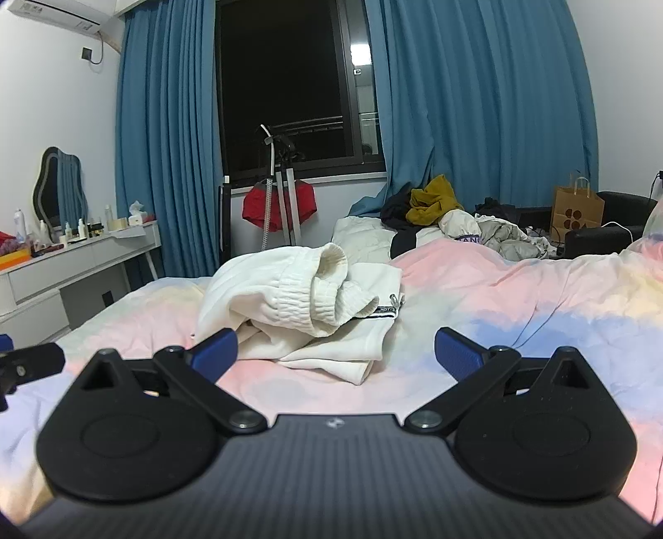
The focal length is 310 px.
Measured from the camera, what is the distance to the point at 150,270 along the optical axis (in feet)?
6.133

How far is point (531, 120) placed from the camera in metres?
1.296

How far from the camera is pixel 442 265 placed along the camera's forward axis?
0.543m

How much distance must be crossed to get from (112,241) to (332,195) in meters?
1.261

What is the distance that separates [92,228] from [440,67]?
214.7 centimetres

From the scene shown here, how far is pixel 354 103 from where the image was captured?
5.397 feet

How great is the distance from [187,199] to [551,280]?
6.172 ft

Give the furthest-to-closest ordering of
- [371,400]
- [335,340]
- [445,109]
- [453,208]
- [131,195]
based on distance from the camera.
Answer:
[131,195], [445,109], [453,208], [335,340], [371,400]

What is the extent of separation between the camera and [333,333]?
0.384 metres

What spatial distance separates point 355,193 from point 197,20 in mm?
1640

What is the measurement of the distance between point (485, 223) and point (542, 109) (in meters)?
0.923

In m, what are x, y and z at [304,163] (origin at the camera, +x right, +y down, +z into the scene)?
(-0.193, -0.578, 1.741)

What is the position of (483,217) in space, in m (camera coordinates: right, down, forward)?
(0.579, -0.175, 1.124)

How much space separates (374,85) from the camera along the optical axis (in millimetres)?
1458

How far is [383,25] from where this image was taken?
1268mm

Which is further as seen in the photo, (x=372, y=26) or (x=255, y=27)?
(x=255, y=27)

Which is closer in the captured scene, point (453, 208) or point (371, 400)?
point (371, 400)

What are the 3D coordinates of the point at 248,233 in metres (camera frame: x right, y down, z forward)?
(-0.520, -0.168, 1.753)

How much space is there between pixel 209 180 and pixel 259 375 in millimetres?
1598

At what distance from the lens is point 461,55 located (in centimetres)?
127.2

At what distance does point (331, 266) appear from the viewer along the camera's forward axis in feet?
1.404

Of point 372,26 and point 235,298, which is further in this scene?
point 372,26

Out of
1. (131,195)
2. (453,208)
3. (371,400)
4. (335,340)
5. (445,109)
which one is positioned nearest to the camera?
(371,400)
